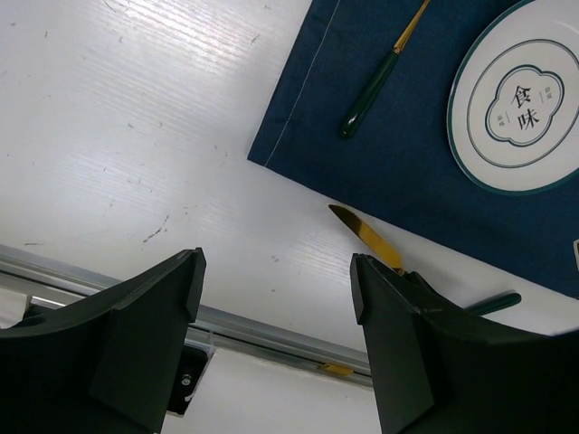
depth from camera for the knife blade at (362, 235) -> 37.2 cm
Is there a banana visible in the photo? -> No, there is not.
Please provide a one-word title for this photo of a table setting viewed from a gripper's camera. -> Tableware
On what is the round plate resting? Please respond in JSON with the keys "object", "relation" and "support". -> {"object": "round plate", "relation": "on", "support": "dark blue cloth"}
